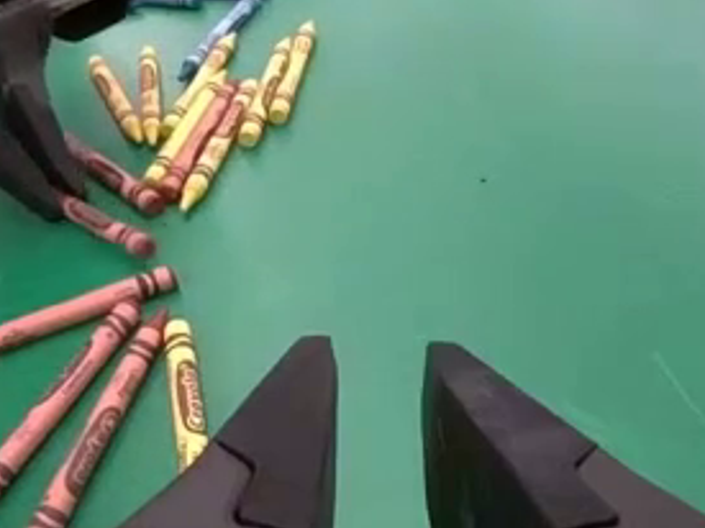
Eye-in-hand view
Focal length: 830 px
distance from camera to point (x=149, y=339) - 27.2 centimetres
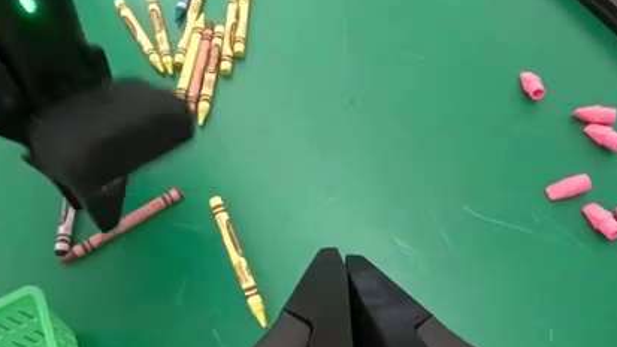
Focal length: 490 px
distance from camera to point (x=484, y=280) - 31.4 centimetres
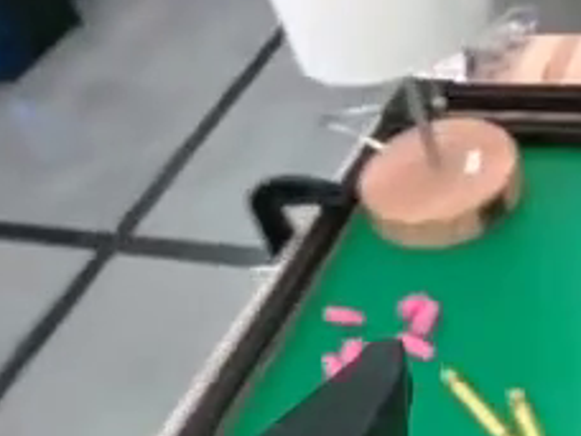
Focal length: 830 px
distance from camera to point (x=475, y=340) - 60.5 centimetres
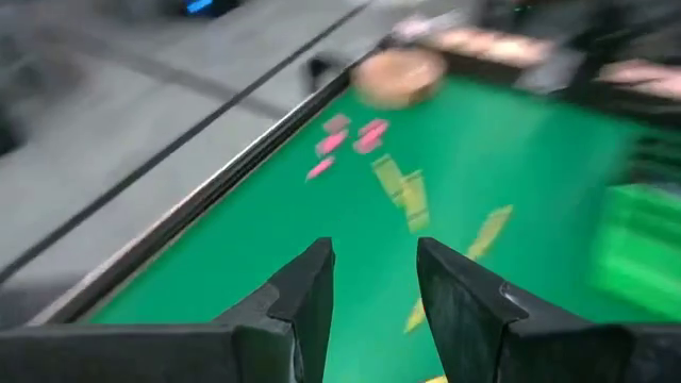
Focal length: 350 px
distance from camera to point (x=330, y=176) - 49.8 centimetres
